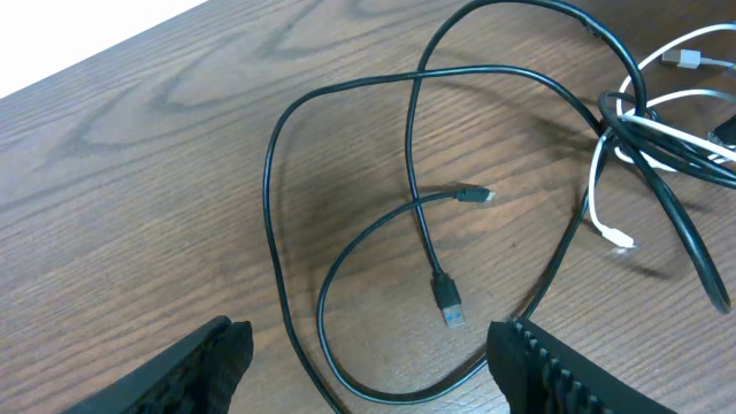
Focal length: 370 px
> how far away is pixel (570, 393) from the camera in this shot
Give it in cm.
7.0cm.
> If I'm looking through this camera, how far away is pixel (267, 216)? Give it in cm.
28.8cm.
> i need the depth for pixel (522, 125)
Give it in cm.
29.5cm.
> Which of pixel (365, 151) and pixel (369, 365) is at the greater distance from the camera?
Pixel (365, 151).
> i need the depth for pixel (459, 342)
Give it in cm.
24.4cm.
